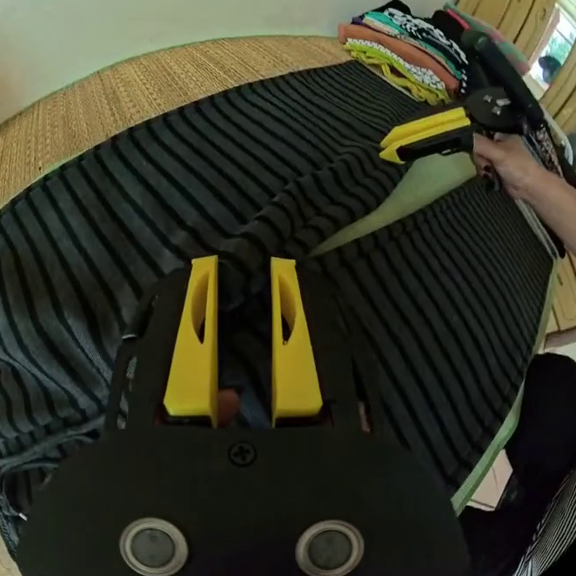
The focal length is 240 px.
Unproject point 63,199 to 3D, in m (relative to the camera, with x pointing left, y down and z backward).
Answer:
(0.264, -0.104, -0.196)

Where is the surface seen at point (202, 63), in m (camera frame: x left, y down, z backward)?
(0.165, -0.495, -0.368)

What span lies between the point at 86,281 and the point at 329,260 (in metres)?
0.24

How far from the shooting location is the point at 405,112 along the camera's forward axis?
1.440ft

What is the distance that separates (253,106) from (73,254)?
0.33 m

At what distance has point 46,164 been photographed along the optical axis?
8.91 inches

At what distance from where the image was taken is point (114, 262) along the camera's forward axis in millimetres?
192

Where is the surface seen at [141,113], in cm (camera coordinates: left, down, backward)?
(23.6, -29.6, -29.3)

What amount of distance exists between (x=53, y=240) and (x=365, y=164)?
0.41 m

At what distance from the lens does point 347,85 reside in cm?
41.8

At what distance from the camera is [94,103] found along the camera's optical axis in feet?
0.92

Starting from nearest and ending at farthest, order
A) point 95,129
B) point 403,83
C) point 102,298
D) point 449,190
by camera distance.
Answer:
point 102,298 < point 95,129 < point 449,190 < point 403,83

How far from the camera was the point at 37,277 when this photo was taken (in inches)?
6.33

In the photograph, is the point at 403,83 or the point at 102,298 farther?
the point at 403,83

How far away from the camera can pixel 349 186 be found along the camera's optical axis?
29.2 centimetres

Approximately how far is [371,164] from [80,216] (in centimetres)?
38.4

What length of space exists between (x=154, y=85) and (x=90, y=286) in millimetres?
428

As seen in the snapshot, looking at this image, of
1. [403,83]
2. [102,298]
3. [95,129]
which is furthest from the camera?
[403,83]

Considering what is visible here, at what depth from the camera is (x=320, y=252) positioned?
0.834ft

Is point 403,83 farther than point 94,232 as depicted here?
Yes

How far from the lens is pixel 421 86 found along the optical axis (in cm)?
51.6

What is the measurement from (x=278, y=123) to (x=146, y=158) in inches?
7.70

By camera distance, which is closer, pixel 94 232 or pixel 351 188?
pixel 94 232
